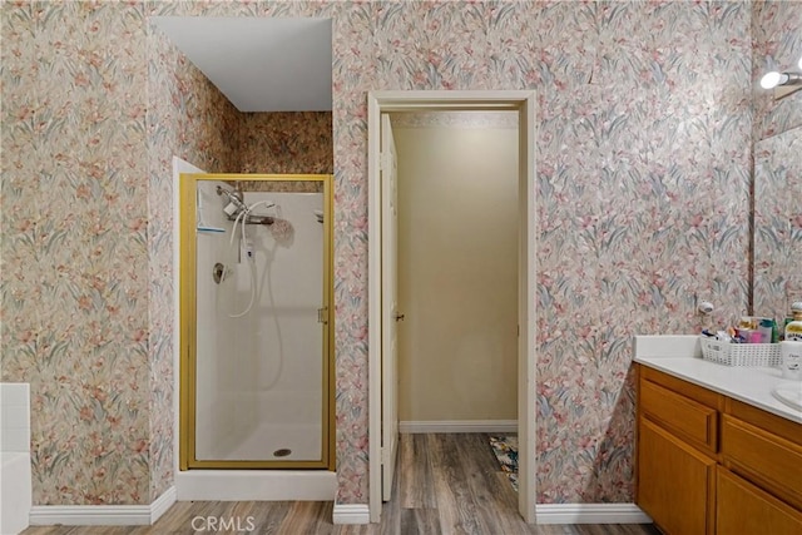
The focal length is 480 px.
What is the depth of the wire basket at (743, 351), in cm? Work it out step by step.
Edges: (699, 349), (779, 357)
Actual size ≈ 34.0 cm
Apparent size = √((779 - 699)² + (357 - 349)²) = 80 px
Distance = focal length · actual size / apparent size = 480 · 34.0 / 80 = 204.0 cm
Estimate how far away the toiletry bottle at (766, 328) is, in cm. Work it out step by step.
Edges: (767, 317), (766, 343)
Actual size ≈ 10.9 cm
Apparent size = √((767 - 766)² + (343 - 317)²) = 26 px
Distance = focal length · actual size / apparent size = 480 · 10.9 / 26 = 201.2 cm
